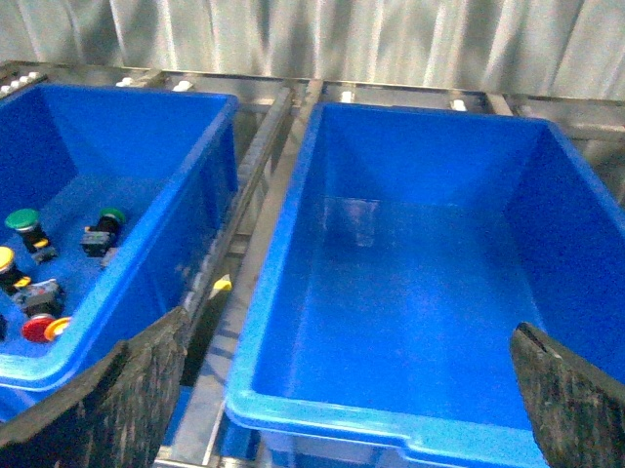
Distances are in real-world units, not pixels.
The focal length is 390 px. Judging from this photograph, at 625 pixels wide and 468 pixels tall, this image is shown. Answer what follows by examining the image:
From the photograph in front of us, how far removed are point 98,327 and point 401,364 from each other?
0.32 m

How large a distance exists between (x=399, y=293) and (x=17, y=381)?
1.391ft

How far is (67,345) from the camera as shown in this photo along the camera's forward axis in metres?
0.27

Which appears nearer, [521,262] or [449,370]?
[449,370]

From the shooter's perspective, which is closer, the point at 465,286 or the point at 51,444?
the point at 51,444

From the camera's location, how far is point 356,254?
597 mm

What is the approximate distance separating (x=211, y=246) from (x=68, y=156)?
0.37 m

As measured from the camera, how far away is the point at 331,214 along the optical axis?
0.67 metres

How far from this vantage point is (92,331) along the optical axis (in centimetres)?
28.5

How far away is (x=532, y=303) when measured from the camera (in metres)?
0.53

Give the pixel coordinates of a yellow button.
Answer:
(5,259)

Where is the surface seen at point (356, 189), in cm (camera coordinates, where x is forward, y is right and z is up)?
(69.6, 8.0, 8.7)

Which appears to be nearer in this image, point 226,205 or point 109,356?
point 109,356

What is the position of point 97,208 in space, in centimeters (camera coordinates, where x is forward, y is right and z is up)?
(65.4, -36.3, 5.1)

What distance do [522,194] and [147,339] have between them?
650 millimetres

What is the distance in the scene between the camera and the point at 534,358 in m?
0.09

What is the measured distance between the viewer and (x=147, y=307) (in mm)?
376

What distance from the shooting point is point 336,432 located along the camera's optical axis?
22.9cm
